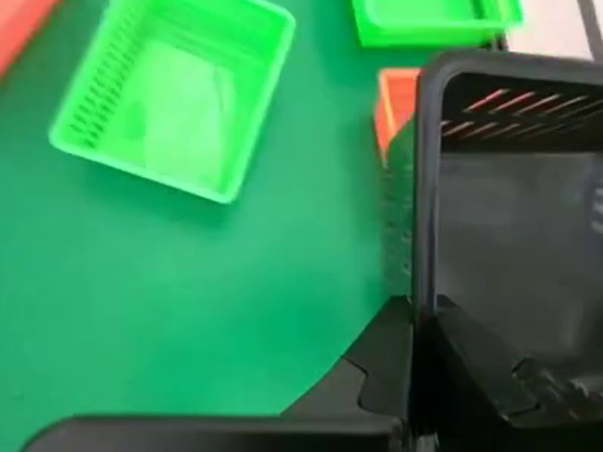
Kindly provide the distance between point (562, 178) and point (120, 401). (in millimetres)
306 mm
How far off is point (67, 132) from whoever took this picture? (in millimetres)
321 mm
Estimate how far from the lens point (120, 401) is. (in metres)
0.342 m
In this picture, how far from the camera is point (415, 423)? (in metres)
0.090 m
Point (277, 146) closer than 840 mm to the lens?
yes
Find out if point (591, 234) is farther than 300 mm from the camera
no
